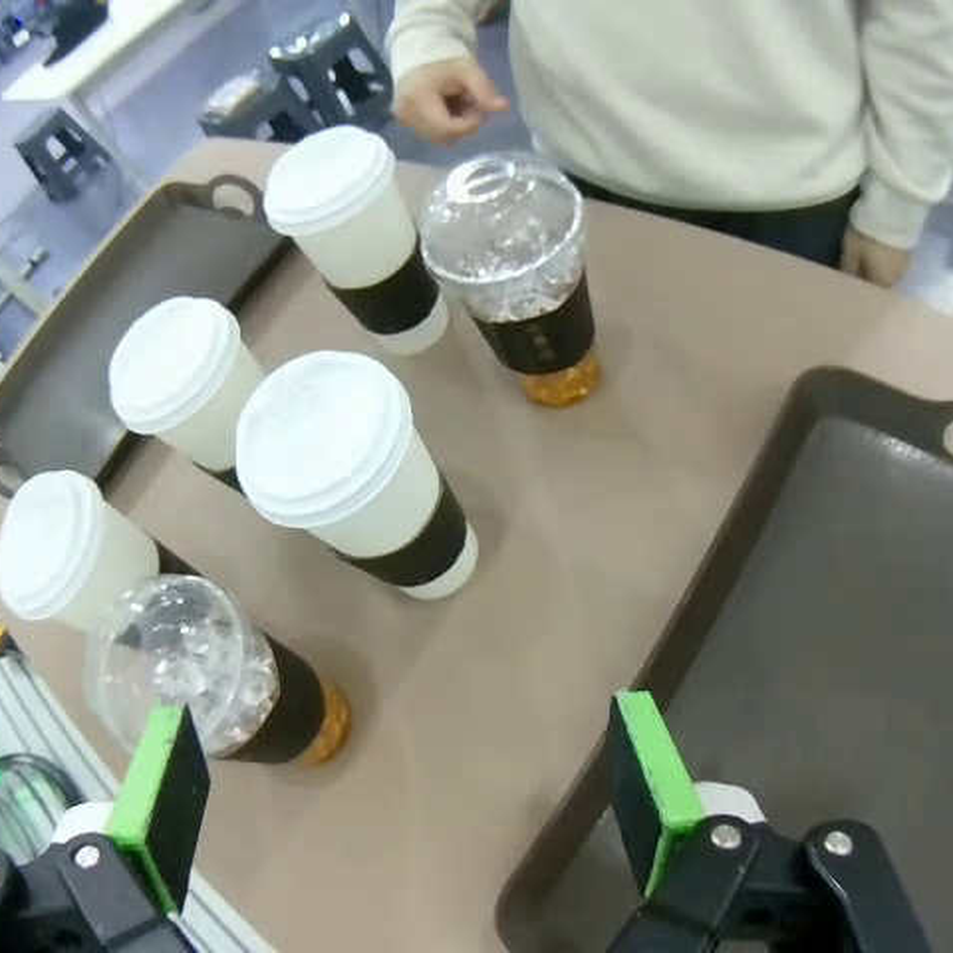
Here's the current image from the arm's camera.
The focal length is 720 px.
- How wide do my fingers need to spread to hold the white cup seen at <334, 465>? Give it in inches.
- 3.2 inches
